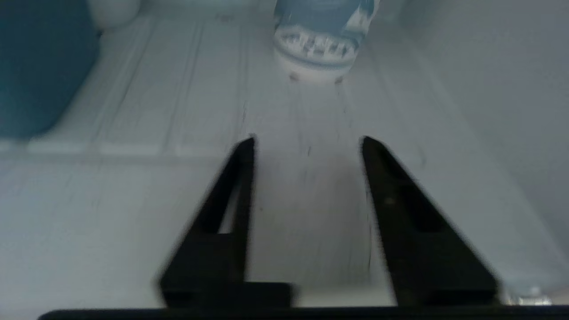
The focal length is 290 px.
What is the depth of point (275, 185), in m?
0.130
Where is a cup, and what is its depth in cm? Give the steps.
Position in the image: (322, 40)
Opposite edges: (273, 40), (362, 40)
Apparent size = 362 - 273 = 89 px
Actual size ≈ 5.2 cm
Distance from the camera = focal length * actual size / apparent size = 290 * 5.2 / 89 = 16.9 cm
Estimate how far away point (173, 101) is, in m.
0.152
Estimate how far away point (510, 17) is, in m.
0.151
